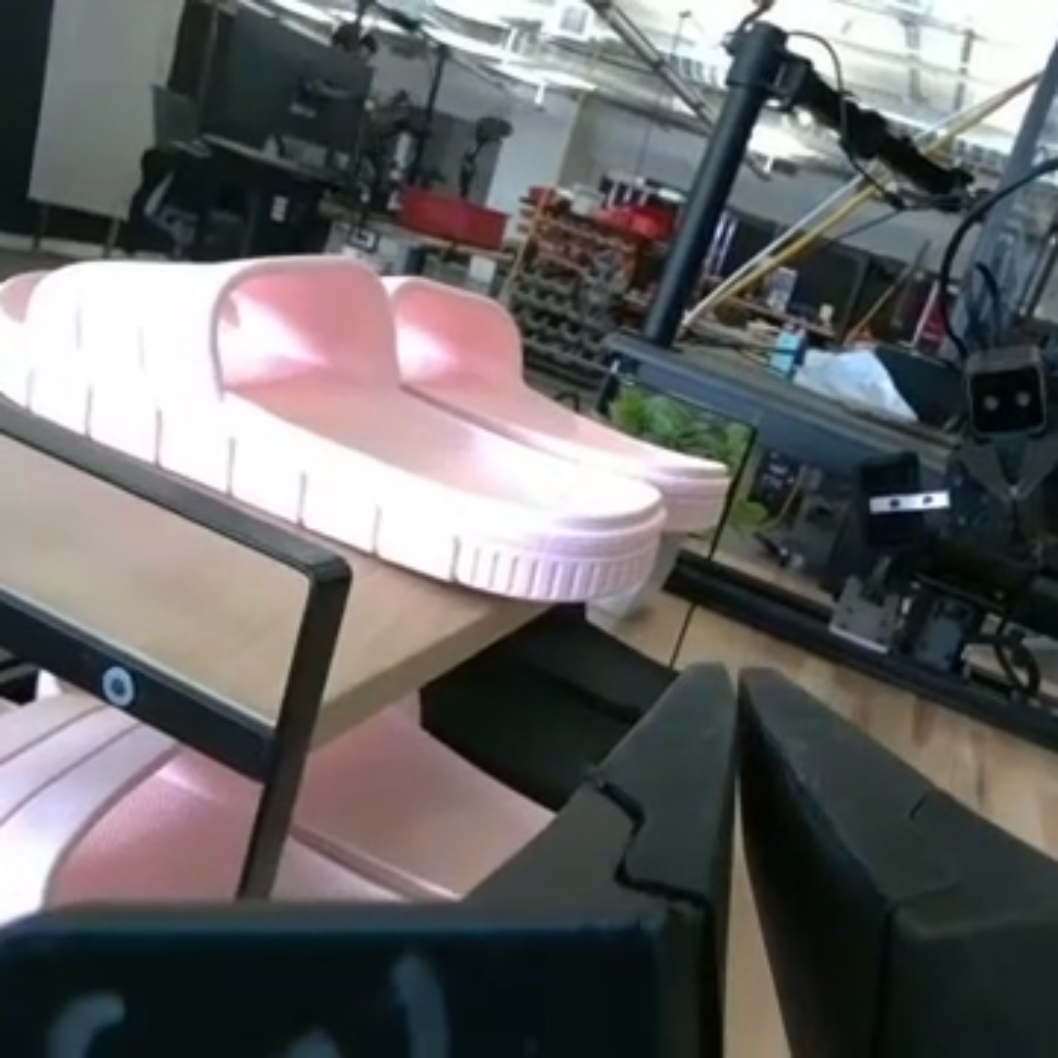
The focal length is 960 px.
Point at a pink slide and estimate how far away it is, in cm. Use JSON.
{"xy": [213, 365], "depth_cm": 28.2}
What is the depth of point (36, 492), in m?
0.245
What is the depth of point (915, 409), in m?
1.361
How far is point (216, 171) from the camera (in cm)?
365.8
